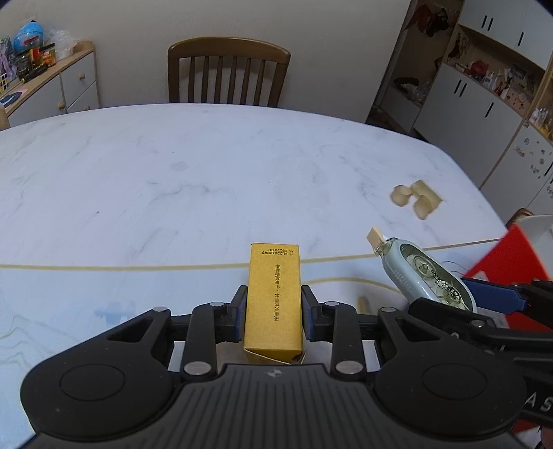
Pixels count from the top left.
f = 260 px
Please report the distance between the lens and the spot at pixel (397, 192). I need it in cm. Roughly is fine. Leave out the unit.

31

Please report the distance between the lens and the spot at pixel (423, 37). I need it in cm. Roughly is fine. Leave out the unit.

191

Please report the distance between the lens and the spot at pixel (193, 16). I need it in cm. Roughly is fine. Leave out the unit.

68

